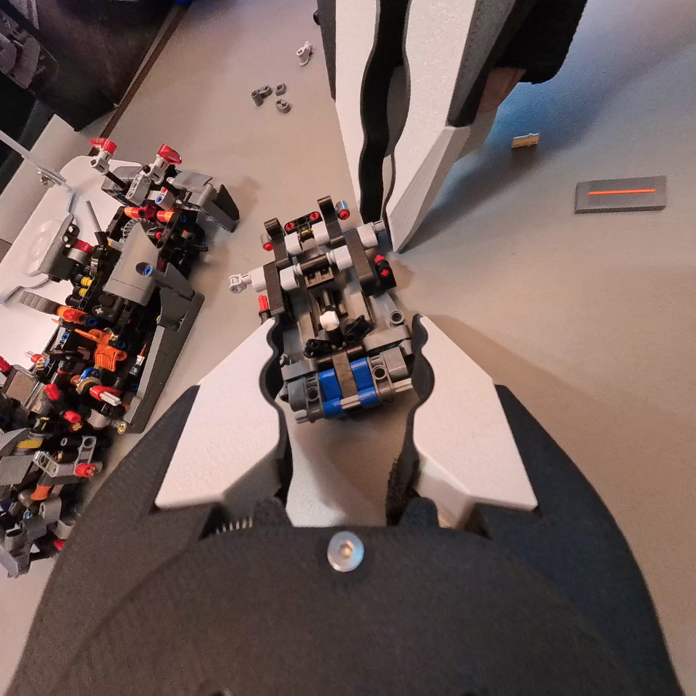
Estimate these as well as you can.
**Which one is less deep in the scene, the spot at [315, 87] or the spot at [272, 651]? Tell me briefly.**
It's the spot at [272, 651].

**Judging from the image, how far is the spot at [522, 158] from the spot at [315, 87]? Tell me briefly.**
About 17.9 cm.

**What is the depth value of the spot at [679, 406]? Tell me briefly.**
About 11.0 cm from the camera.

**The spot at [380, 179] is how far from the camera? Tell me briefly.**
That's 15.3 cm.

